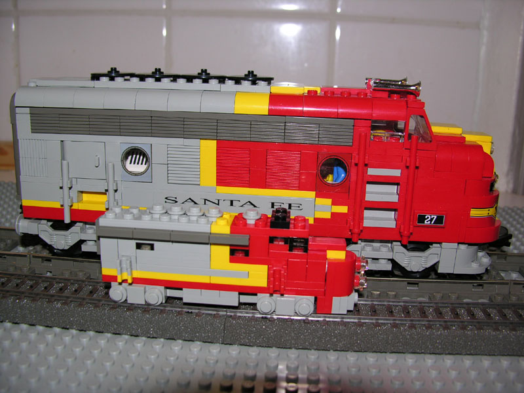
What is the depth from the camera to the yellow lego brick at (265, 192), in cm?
25.8
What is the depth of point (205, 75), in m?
0.265
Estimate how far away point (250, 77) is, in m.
0.264
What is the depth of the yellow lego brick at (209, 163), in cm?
25.7
